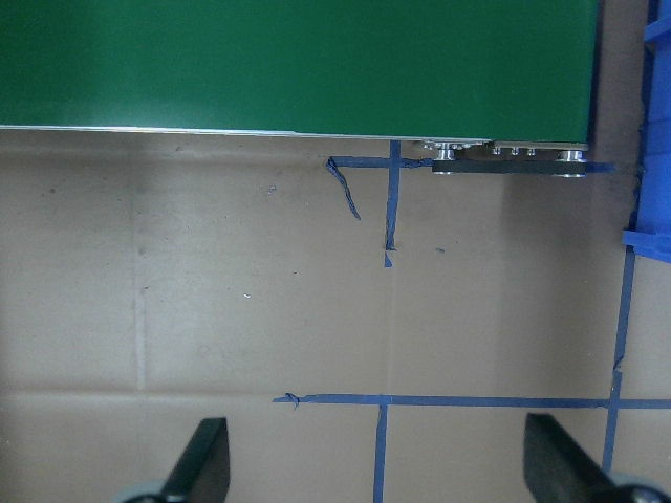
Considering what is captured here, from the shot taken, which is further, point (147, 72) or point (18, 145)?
point (18, 145)

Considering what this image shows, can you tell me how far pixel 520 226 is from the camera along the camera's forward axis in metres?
0.478

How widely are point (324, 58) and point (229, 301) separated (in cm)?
24.6

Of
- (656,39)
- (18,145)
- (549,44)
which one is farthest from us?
(18,145)

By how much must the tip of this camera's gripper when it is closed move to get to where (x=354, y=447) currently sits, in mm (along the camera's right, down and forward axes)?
(6, 146, 346)

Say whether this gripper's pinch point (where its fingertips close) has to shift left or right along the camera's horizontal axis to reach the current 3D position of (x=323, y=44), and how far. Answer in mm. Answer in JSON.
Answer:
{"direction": "left", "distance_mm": 23}

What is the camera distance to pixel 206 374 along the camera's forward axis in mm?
495

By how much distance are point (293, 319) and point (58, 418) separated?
0.264 metres

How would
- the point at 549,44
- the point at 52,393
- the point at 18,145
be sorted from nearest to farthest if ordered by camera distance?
the point at 549,44 < the point at 18,145 < the point at 52,393

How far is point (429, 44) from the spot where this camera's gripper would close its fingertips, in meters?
0.324

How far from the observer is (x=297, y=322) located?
48.8 centimetres

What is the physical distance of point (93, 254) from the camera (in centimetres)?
47.8

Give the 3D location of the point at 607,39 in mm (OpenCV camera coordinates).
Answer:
(253, -199, 455)

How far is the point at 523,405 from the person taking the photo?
0.501 meters

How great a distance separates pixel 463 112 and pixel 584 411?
13.21 inches

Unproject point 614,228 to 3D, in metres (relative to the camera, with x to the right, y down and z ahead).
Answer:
(0.272, -0.022, 0.478)

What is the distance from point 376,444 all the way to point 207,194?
0.307 m

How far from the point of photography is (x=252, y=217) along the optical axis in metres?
0.475

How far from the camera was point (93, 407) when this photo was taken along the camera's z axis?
49.8 cm

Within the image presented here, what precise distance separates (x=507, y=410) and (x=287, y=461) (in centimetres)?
23.4

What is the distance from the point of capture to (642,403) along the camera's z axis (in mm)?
503

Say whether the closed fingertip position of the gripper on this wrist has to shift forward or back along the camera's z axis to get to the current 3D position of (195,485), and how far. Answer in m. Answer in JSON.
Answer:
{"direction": "back", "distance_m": 0.047}

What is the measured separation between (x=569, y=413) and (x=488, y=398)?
87mm

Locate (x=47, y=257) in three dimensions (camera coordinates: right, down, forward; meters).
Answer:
(-0.285, 0.006, 0.478)

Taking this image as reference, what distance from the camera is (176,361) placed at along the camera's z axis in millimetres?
493

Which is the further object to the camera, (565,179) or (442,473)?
(442,473)

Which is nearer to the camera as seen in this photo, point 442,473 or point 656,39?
point 656,39
